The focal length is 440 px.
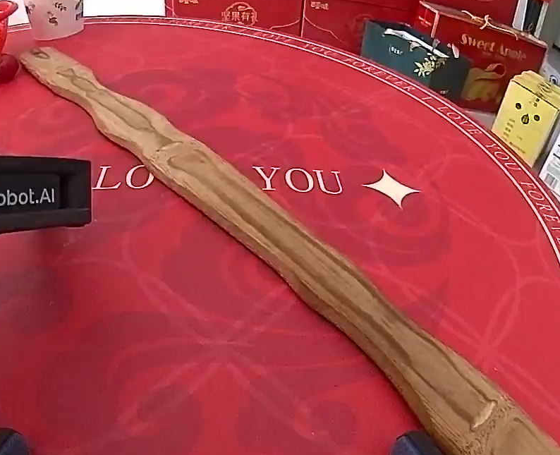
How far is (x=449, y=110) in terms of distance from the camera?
0.300 meters

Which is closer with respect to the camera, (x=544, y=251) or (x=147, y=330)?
(x=147, y=330)

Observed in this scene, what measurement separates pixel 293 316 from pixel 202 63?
22.7cm

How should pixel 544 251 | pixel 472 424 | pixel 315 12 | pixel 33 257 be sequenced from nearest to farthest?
pixel 472 424 < pixel 33 257 < pixel 544 251 < pixel 315 12

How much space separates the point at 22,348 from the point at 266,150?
0.478 ft

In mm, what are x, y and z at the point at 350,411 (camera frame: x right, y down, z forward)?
(22, 53, 119)

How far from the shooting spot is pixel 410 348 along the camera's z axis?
12.9 centimetres

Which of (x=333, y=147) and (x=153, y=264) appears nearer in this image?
(x=153, y=264)

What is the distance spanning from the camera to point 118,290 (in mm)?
140

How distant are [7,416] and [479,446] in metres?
0.140

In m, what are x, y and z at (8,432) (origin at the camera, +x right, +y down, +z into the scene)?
(-0.068, 0.050, 0.085)

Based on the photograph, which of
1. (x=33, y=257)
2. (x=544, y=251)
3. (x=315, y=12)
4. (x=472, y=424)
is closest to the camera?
(x=472, y=424)

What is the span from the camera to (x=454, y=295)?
0.527ft

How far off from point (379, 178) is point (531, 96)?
1142 mm

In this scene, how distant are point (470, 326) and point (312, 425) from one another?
0.075 metres

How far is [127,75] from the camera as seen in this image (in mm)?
280

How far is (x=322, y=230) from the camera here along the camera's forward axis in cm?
17.6

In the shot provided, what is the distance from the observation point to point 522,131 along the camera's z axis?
1.119 metres

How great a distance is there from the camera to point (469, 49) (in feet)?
4.074

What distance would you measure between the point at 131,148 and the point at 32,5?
0.261 meters

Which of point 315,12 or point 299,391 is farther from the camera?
point 315,12

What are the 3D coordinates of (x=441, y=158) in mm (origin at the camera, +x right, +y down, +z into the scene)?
(94, -42, 240)

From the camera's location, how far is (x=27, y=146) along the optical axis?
0.674 feet
